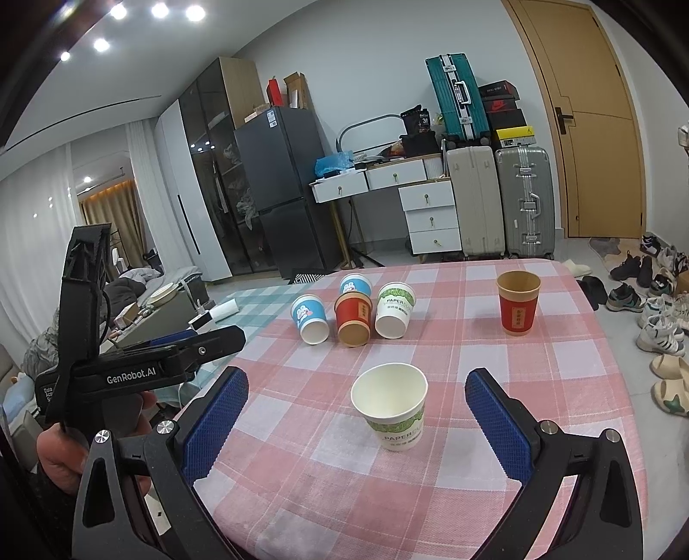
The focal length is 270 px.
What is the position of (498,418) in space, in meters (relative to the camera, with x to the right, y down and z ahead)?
(0.053, 0.044, 0.081)

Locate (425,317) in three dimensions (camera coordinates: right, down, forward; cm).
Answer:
(12.9, 3.5, 48.3)

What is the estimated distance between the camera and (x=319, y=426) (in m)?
0.322

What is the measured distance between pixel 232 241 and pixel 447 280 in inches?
100.48

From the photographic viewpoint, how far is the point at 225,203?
7.606 ft

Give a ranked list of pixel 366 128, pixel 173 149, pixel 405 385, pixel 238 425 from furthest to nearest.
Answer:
pixel 173 149 > pixel 366 128 > pixel 238 425 > pixel 405 385

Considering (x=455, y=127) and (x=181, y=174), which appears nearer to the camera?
(x=455, y=127)

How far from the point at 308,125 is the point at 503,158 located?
1.580m

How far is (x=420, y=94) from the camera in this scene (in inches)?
61.74

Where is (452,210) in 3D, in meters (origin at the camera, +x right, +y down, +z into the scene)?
(0.619, -0.568, 1.553)

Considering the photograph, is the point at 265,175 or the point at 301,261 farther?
the point at 301,261

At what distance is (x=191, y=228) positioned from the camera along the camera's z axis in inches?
103.66

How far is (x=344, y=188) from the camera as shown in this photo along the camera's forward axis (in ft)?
5.672

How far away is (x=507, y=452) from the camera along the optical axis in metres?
0.070

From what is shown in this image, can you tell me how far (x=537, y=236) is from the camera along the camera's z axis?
1.340 metres

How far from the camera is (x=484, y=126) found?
1.231m

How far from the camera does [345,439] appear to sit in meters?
0.294

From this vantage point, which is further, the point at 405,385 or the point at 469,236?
the point at 469,236

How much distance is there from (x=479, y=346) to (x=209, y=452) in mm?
388

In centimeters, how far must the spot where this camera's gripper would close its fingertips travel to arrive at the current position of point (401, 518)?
18.8

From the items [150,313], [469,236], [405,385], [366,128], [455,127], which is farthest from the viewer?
[366,128]

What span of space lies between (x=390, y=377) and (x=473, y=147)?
157.5cm

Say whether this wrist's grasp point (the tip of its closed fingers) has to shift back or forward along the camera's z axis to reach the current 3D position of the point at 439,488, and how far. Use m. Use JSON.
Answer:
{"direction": "forward", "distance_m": 0.075}

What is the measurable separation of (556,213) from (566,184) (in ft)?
0.886

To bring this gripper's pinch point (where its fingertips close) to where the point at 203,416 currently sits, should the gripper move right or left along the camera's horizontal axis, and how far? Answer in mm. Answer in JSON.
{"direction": "left", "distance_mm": 55}

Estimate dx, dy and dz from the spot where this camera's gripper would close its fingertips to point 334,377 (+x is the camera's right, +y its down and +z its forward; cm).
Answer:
(-3.5, 8.7, 27.3)

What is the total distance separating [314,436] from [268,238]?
2131mm
